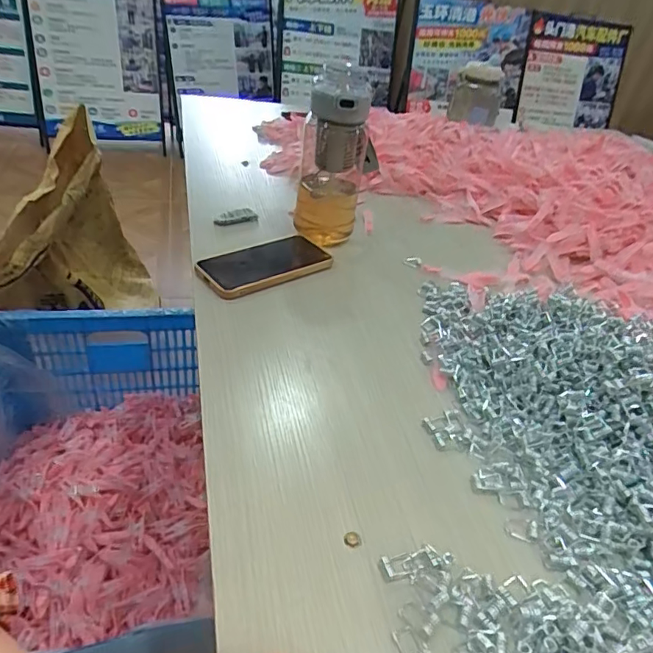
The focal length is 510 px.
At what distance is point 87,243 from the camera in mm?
1318

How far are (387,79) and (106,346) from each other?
2021mm

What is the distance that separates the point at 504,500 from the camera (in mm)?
390

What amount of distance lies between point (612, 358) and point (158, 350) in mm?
896

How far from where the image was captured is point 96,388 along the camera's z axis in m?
1.11

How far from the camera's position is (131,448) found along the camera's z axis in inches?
40.50

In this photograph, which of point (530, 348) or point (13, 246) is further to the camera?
point (13, 246)

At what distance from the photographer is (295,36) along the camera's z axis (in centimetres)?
233.1

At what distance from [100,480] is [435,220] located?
2.508 feet

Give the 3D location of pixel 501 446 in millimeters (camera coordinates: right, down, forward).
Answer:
(146, 101, 427)

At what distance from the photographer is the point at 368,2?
245.6cm

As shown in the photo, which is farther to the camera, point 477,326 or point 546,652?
point 477,326

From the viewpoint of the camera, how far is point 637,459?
0.40m

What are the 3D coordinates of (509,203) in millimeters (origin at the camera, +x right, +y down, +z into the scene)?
(288, -193, 801)

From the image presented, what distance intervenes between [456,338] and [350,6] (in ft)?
7.90

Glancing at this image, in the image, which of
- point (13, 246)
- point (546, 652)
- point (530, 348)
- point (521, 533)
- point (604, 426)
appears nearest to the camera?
point (546, 652)

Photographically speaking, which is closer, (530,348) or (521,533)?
(521,533)

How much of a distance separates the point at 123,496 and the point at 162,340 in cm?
31.8

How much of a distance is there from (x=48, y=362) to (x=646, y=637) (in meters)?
1.06

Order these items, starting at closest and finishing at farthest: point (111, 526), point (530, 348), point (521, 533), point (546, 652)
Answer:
point (546, 652) → point (521, 533) → point (530, 348) → point (111, 526)

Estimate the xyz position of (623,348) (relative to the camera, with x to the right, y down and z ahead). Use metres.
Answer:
(0.266, 0.019, 0.456)

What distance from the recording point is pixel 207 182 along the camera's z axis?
2.551 feet

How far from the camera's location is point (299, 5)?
2.31 meters
